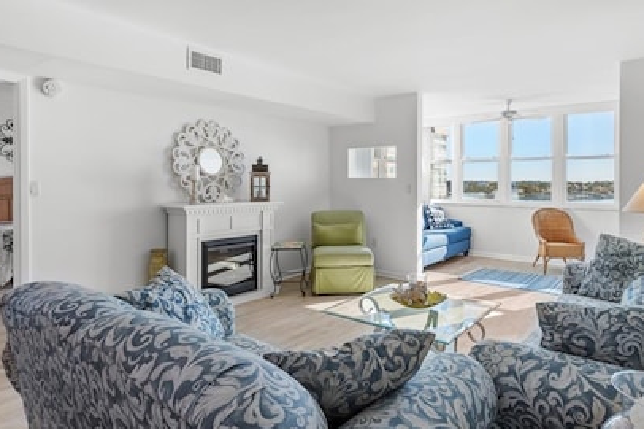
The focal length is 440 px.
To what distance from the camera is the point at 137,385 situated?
967mm

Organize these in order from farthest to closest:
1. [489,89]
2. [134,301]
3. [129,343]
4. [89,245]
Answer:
1. [489,89]
2. [89,245]
3. [134,301]
4. [129,343]

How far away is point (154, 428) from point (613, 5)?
10.9 feet

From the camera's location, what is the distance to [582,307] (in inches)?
55.3

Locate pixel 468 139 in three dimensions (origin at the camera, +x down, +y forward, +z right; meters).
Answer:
(-1.27, 7.01, 2.47)

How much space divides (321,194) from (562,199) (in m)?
3.52

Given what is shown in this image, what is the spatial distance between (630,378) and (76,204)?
4.07 metres

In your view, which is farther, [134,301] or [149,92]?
[149,92]

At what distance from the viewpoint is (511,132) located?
6516mm

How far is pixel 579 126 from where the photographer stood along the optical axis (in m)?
5.88

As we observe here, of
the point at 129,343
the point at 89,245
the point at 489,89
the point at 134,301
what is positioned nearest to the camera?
the point at 129,343

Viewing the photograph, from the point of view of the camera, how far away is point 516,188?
257 inches

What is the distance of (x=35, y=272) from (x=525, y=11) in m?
4.14

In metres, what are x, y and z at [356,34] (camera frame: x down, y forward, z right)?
(-1.40, 3.26, 0.27)

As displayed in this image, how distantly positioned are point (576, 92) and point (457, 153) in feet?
7.20

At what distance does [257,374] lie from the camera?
0.89m

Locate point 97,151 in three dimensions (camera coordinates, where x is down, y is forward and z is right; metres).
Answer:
(-0.57, 4.03, -1.97)

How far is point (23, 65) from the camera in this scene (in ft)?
10.6

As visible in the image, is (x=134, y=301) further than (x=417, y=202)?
No

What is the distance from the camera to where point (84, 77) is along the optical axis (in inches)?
140

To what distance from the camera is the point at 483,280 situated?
5.27 meters

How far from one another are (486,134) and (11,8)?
611 cm

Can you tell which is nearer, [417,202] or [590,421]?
[590,421]
